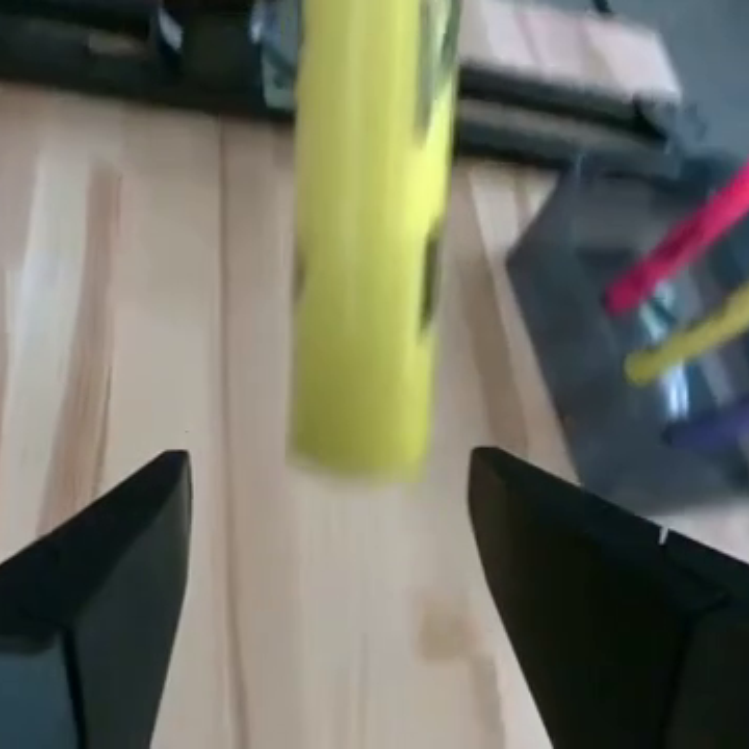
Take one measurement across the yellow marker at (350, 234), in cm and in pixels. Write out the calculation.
Actual size: about 1.5 cm
Opposite edges: (298, 232), (437, 239)
Apparent size = sqrt((437 - 298)^2 + (239 - 232)^2) = 139 px
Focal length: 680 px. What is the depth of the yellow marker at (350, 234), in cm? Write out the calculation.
Distance from the camera = focal length * actual size / apparent size = 680 * 1.5 / 139 = 7.3 cm
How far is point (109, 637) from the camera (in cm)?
6.7
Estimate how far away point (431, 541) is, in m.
0.323
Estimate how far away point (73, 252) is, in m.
0.335
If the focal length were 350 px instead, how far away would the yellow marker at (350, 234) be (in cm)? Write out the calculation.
Distance from the camera = focal length * actual size / apparent size = 350 * 1.5 / 139 = 3.8 cm
